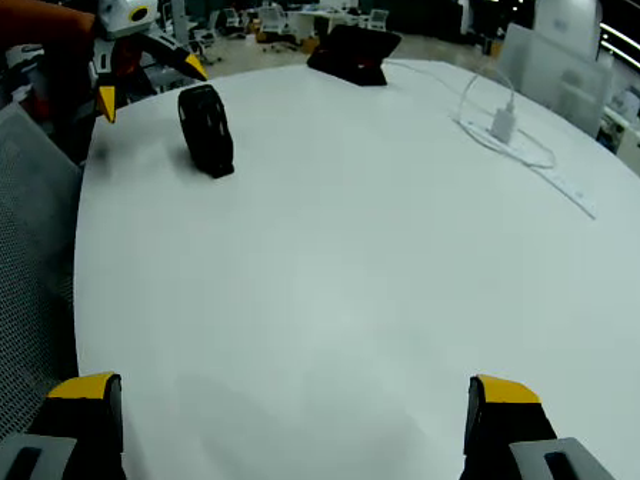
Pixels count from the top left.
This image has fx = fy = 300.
Say the depth of point x=345, y=417.
Estimated at 150 mm.

Which object has the greater depth, point x=149, y=282 or point x=225, y=2?
The farther one is point x=225, y=2.

Distance from camera: which is greater, point x=320, y=127 or point x=102, y=352?
I think point x=320, y=127.

need distance point x=320, y=127 to point x=345, y=417
Close to 348 mm.

